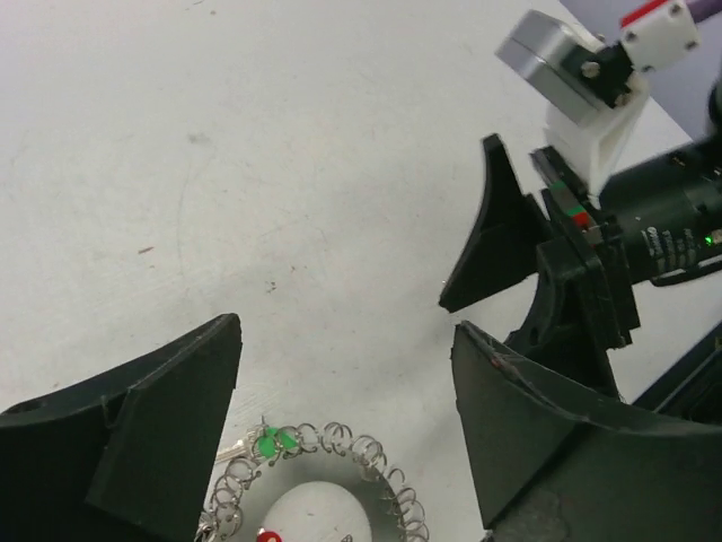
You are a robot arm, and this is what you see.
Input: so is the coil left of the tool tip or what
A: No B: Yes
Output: B
